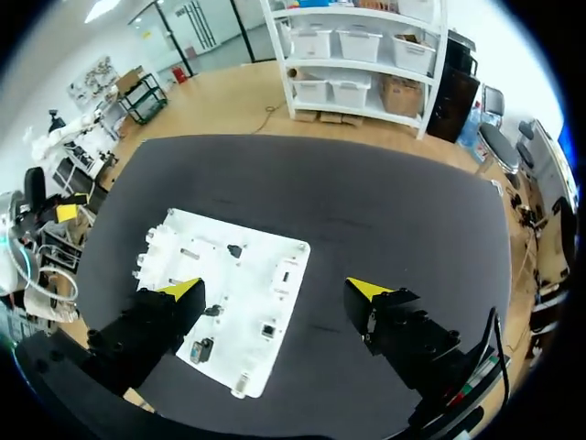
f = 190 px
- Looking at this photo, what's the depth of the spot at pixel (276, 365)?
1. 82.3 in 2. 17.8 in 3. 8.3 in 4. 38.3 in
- 3. 8.3 in
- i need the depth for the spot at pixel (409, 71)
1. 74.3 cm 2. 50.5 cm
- 1. 74.3 cm
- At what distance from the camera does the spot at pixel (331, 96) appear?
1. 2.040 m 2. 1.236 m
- 2. 1.236 m
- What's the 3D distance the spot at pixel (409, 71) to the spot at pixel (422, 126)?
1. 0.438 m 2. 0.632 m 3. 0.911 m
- 1. 0.438 m
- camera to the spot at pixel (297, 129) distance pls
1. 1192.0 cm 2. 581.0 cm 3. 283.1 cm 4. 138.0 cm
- 4. 138.0 cm
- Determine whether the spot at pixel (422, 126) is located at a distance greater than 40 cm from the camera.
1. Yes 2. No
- 1. Yes
